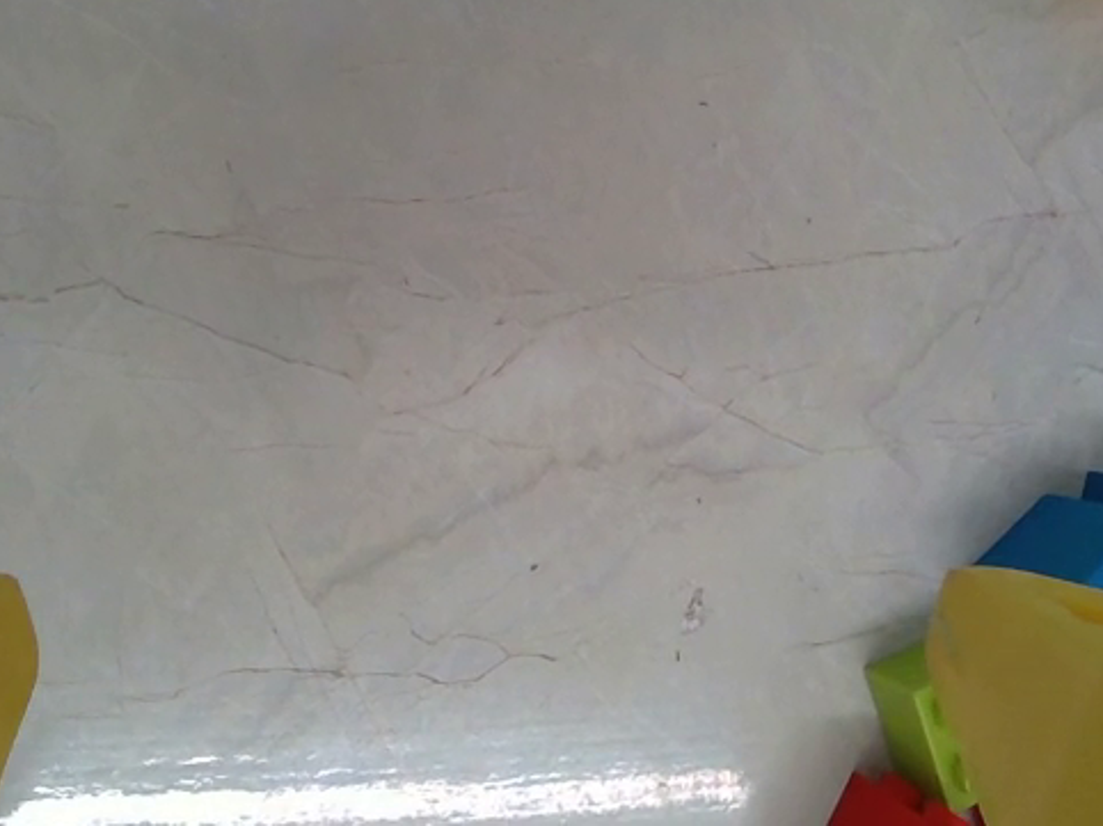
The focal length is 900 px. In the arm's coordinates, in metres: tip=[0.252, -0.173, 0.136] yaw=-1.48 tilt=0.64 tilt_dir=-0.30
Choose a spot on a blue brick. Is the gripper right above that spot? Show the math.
Blue brick: at (1092, 538)
Where the gripper would land: (334, 497)
Gap right in the picture: about 0.191 m
Gap up in the picture: about -0.014 m
Picture right, in the arm's axes = (cos(yaw), sin(yaw)) = (cos(-1.48), sin(-1.48)) = (0.091, -0.996)
Picture up, in the arm's axes = (-sin(yaw), cos(yaw)) = (0.996, 0.091)
Move = gap right * picture right + gap up * picture up = 0.191 * (0.091, -0.996) + (-0.014) * (0.996, 0.091) = (0.003, -0.192) m
Goal = tip + move = (0.252, -0.173) + (0.003, -0.192) = (0.255, -0.365) m
Distance to move = sqrt(0.003^2 + (-0.192)^2) = 0.192 m
Lined up (within 0.02 m)? 0.192 >= 0.02, so no
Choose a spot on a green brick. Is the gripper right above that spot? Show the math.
Green brick: at (921, 715)
Where the gripper would land: (334, 497)
Gap right in the picture: about 0.141 m
Gap up in the picture: about -0.056 m
Picture right, in the arm's axes = (cos(yaw), sin(yaw)) = (cos(-1.48), sin(-1.48)) = (0.091, -0.996)
Picture up, in the arm's axes = (-sin(yaw), cos(yaw)) = (0.996, 0.091)
Move = gap right * picture right + gap up * picture up = 0.141 * (0.091, -0.996) + (-0.056) * (0.996, 0.091) = (-0.043, -0.146) m
Goal = tip + move = (0.252, -0.173) + (-0.043, -0.146) = (0.209, -0.319) m
Distance to move = sqrt((-0.043)^2 + (-0.146)^2) = 0.152 m
Lined up (within 0.02 m)? 0.152 >= 0.02, so no
